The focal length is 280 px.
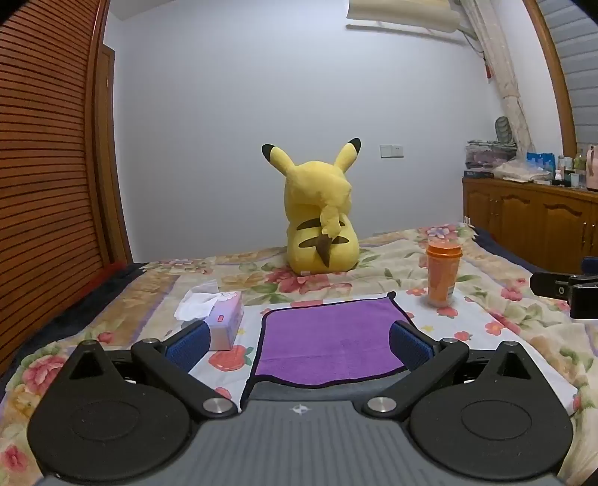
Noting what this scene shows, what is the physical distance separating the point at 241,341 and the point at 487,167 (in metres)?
1.873

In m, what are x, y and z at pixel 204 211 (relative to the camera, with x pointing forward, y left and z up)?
(1.775, 0.660, 0.325)

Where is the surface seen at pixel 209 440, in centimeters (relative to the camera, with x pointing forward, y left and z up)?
(4.7, 2.0, -3.8)

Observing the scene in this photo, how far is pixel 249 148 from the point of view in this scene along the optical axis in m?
1.683

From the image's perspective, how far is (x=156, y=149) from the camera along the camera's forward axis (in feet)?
5.326

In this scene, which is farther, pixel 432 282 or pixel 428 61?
pixel 428 61

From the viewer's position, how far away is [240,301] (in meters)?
0.581

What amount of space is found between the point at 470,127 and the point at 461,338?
6.503ft

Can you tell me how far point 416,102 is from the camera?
1634 mm

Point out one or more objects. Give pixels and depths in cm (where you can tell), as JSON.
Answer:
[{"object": "yellow plush toy", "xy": [318, 221], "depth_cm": 83.3}, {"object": "slatted wardrobe", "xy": [45, 168]}, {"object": "lid", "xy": [444, 250], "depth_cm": 50.8}, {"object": "purple towel", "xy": [329, 342], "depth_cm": 46.9}, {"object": "tissue box", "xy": [221, 318], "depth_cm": 47.7}, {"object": "floral bedspread", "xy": [542, 324]}]

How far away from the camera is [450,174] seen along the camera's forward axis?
1.785m

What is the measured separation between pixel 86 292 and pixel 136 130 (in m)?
1.457

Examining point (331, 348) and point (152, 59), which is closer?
point (331, 348)

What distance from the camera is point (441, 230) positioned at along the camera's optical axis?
1122mm

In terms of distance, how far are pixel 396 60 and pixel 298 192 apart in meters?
1.600

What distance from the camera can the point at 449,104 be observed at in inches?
64.19

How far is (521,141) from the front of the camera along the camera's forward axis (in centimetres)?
129.6

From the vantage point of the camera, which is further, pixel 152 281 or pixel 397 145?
pixel 397 145
